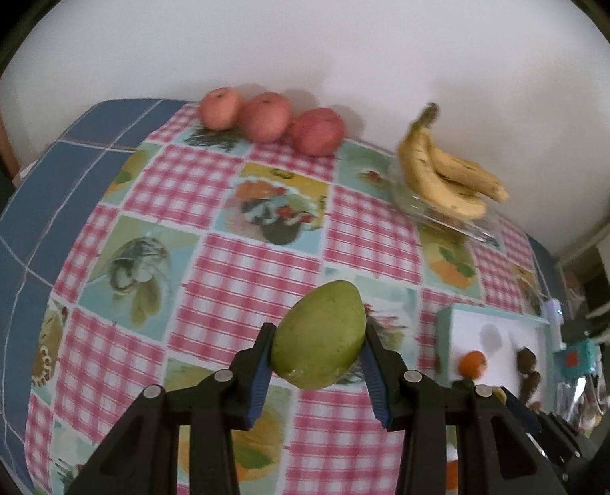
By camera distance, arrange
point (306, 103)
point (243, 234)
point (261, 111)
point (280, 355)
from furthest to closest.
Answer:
point (306, 103), point (261, 111), point (243, 234), point (280, 355)

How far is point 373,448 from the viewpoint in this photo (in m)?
0.167

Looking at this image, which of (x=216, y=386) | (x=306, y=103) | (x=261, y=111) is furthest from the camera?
(x=306, y=103)

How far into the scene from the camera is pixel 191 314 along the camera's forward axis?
0.199m

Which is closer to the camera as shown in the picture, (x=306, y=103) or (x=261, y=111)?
(x=261, y=111)

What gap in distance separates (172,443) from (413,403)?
3.07 inches

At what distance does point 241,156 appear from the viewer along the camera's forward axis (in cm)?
31.0

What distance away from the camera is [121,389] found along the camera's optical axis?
14.5 cm

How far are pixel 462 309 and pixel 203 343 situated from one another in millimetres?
277

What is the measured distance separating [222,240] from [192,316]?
0.270 ft

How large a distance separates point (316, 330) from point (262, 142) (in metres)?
0.304

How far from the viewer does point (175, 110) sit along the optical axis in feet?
1.143

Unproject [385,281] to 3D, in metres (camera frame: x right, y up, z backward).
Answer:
(0.088, -0.037, -0.258)

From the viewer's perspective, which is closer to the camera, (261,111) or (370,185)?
(261,111)

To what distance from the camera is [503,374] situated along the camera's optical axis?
0.738 ft

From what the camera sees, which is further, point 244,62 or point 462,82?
point 244,62

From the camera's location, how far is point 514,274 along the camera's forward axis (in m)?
0.336

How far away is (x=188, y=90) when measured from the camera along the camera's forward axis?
1.161 feet

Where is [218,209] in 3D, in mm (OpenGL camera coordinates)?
(-96, 43, -257)

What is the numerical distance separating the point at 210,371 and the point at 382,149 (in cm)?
42.1

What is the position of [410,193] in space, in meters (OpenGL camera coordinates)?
(0.125, 0.066, -0.271)

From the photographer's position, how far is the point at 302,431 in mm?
168
